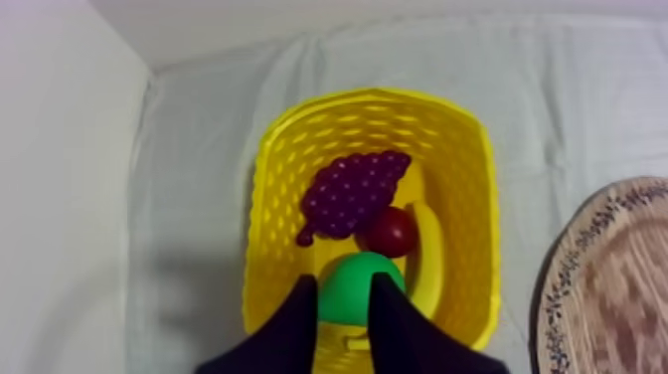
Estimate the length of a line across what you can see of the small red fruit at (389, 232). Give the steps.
True span ≈ 4.4 cm
Edges: (375, 218), (408, 252)
Apparent span = √((408 - 375)² + (252 - 218)²) = 47 px
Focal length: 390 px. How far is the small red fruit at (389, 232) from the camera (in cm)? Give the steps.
Depth = focal length · true span / apparent span = 390 · 4.4 / 47 = 36.5 cm
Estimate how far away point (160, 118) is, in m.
0.50
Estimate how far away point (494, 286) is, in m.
0.27
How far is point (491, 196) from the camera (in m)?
0.28
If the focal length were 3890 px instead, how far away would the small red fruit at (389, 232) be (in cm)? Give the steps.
Depth = focal length · true span / apparent span = 3890 · 4.4 / 47 = 364.2 cm
